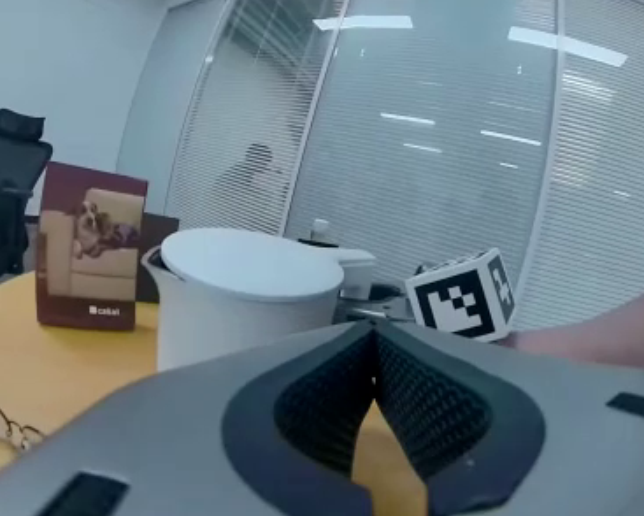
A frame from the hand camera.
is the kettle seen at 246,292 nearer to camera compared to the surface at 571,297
Yes
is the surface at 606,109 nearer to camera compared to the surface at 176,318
No
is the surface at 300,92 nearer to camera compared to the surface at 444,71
No
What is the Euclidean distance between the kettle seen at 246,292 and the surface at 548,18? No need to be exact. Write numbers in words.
One hundred fifty-one centimetres
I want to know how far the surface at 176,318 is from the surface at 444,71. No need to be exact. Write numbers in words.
One hundred twenty-four centimetres
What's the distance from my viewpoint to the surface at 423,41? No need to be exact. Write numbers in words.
Eighty-seven centimetres
